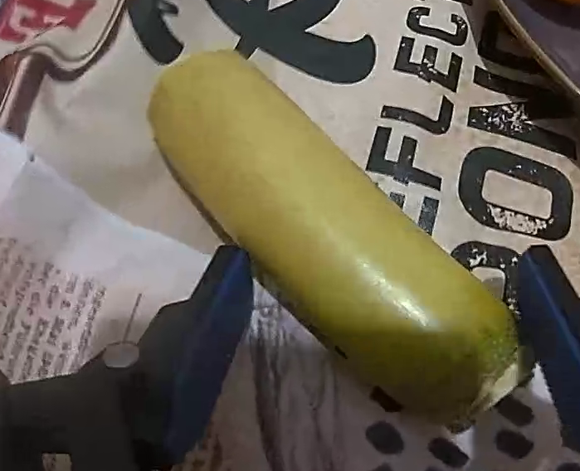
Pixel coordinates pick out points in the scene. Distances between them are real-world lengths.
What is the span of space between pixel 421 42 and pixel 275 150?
0.074m

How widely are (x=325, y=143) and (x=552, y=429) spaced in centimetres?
9.8

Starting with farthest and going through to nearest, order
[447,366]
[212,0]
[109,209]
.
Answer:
[212,0] → [109,209] → [447,366]

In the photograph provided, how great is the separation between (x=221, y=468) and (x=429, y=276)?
69 mm

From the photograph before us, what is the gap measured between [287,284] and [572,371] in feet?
0.224

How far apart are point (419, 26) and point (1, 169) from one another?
5.57 inches

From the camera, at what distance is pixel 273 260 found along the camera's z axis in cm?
12.4

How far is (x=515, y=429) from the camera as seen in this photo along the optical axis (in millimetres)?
118

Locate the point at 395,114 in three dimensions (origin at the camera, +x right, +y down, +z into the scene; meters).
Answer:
(0.032, -0.037, 0.151)

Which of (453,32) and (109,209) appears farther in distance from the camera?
(453,32)

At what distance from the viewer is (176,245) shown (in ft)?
0.447

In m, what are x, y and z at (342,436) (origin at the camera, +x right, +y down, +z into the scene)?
(0.011, 0.050, 0.120)

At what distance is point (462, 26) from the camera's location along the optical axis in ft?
0.539

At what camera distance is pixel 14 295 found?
0.115m

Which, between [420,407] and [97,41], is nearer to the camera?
[420,407]

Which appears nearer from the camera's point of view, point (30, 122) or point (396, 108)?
point (30, 122)

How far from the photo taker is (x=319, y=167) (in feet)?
0.405

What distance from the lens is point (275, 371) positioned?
4.98 inches

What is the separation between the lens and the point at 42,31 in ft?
0.478

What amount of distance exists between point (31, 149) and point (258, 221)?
6.4cm

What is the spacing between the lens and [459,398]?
10.9cm

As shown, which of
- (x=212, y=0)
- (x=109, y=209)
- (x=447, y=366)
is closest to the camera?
(x=447, y=366)

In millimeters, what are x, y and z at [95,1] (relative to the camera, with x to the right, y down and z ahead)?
(-72, -77, 157)
